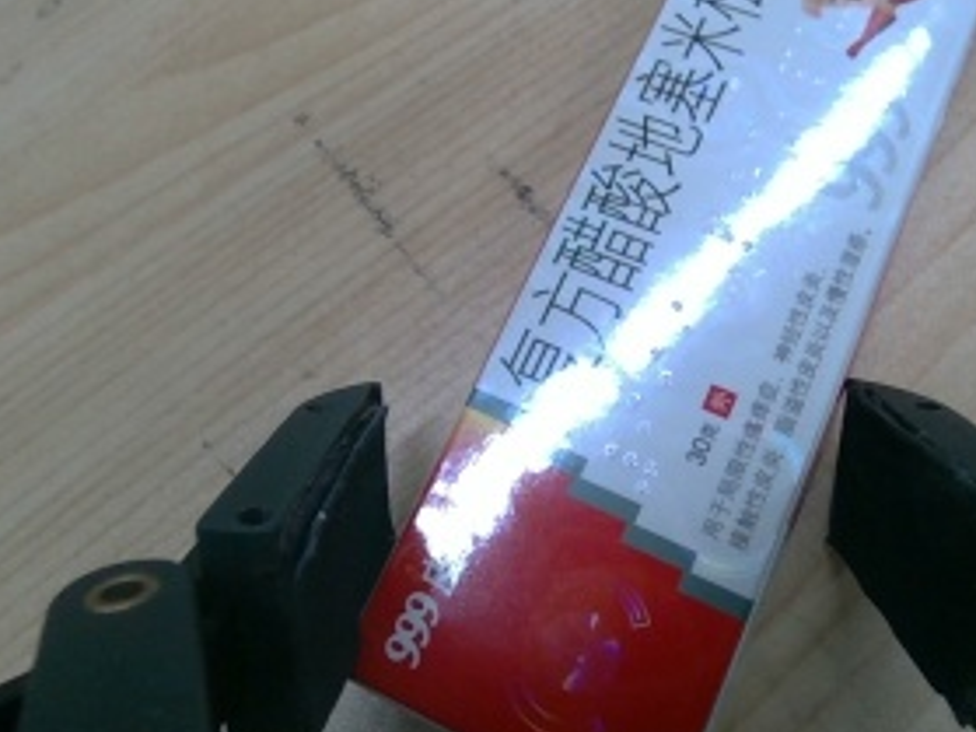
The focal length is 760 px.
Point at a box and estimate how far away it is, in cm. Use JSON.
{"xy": [575, 579], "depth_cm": 7.9}
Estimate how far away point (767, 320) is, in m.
0.085
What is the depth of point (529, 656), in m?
0.078
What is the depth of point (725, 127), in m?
0.092
